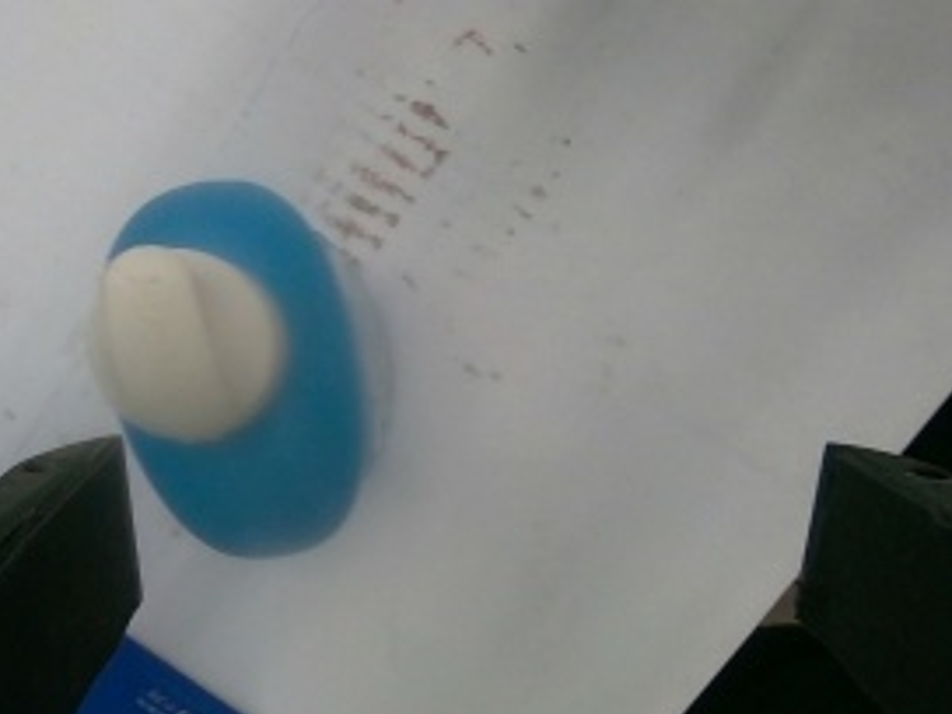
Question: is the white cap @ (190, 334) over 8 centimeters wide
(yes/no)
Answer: No

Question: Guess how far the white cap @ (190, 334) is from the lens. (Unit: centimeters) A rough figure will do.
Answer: About 12 centimeters

